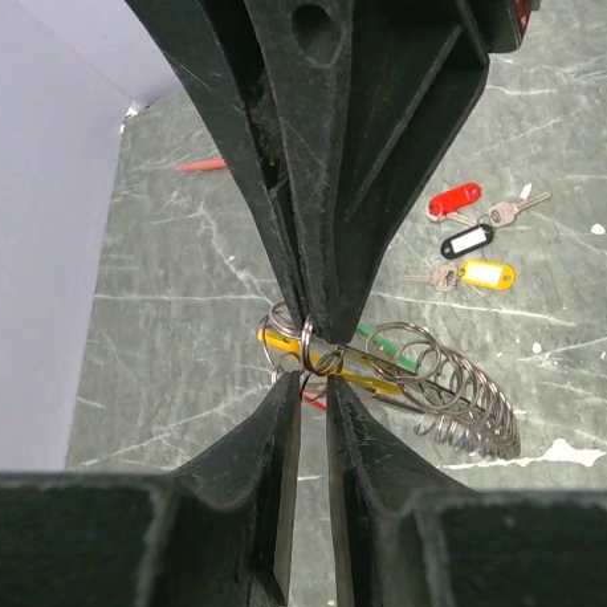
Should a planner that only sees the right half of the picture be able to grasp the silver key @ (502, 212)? yes
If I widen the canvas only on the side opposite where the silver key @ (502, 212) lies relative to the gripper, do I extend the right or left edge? left
